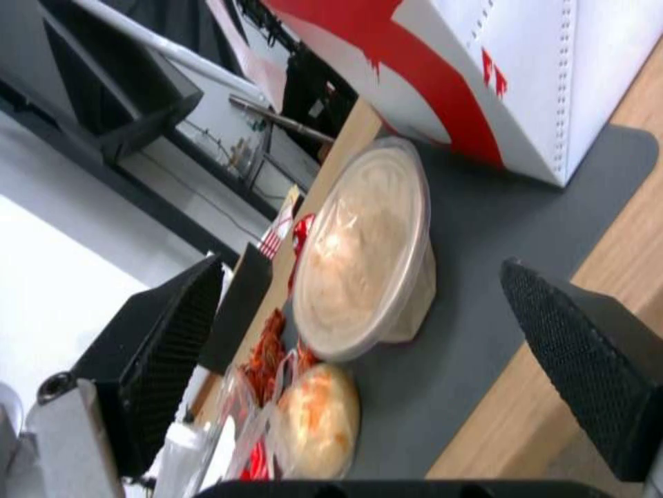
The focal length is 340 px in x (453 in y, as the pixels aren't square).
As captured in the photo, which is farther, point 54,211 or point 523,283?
point 54,211

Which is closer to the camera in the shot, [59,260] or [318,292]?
[318,292]

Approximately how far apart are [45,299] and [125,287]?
246 mm

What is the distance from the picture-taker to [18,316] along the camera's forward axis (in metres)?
1.003

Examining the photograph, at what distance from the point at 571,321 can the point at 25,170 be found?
3.701 feet

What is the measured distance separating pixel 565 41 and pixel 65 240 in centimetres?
112.4

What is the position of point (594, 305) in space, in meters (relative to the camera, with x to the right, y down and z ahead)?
(0.068, 0.010, 0.085)

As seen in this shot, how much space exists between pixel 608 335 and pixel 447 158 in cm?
29.5

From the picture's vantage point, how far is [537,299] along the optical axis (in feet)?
0.325

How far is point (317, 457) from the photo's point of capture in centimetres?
24.3

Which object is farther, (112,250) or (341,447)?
(112,250)

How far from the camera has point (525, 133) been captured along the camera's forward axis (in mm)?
209

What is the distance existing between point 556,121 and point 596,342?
172mm

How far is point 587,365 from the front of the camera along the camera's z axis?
80 millimetres

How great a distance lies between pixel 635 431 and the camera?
69 millimetres

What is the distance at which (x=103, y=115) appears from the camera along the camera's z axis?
2.710ft

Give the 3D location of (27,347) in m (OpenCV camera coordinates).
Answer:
(-0.956, 0.222, 1.050)

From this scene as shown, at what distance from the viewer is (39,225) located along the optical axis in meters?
0.893

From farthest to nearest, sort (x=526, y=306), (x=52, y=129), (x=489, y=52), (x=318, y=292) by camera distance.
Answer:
(x=52, y=129) > (x=318, y=292) > (x=489, y=52) > (x=526, y=306)

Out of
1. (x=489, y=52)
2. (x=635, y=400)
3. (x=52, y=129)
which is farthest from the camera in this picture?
(x=52, y=129)

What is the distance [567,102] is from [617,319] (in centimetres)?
16.6

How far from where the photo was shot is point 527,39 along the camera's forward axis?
189 millimetres

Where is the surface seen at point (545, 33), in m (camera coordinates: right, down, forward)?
(0.123, -0.095, 0.190)
